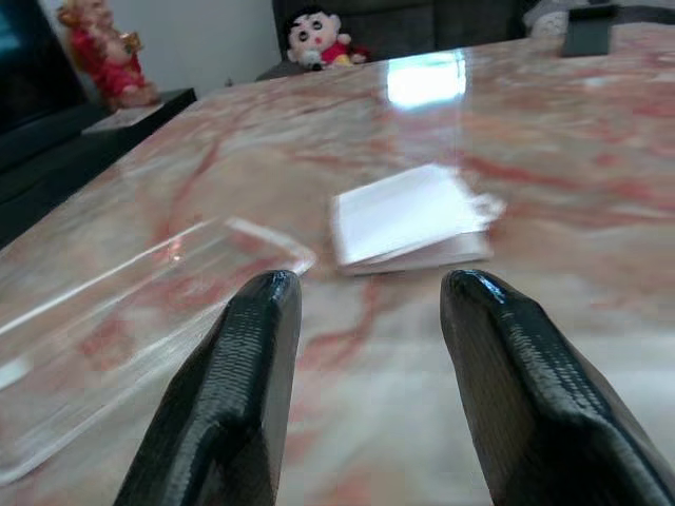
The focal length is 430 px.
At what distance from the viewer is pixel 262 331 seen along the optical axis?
0.223ft

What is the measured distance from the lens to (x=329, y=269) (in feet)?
0.88

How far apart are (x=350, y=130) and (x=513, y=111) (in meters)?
0.18

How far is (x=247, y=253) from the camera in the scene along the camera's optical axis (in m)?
0.30

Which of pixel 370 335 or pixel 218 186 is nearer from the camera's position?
pixel 370 335

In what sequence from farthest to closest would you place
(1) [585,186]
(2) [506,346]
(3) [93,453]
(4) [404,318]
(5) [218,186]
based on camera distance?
(5) [218,186], (1) [585,186], (4) [404,318], (3) [93,453], (2) [506,346]

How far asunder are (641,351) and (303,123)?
1.526 feet

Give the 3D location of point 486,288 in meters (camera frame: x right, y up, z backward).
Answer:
(0.028, -0.007, -0.083)

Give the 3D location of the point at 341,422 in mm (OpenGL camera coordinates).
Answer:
(0, -71, -176)

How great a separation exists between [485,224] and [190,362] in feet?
0.78

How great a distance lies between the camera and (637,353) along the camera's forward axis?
18.0 centimetres

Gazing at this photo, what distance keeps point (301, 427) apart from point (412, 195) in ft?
0.57

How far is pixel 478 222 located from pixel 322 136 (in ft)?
0.97

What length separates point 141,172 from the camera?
49.9 cm

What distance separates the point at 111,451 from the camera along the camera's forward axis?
17.9 centimetres

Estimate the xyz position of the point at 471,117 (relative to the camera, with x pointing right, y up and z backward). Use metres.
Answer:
(0.142, 0.146, -0.467)

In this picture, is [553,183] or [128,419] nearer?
[128,419]

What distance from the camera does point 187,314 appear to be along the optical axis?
0.25m

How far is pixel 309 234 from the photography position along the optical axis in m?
0.31

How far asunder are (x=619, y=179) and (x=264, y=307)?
1.044ft

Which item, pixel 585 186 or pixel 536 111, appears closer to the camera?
pixel 585 186

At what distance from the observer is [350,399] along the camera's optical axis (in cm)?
18.5

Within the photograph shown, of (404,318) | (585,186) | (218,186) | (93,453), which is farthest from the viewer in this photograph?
(218,186)
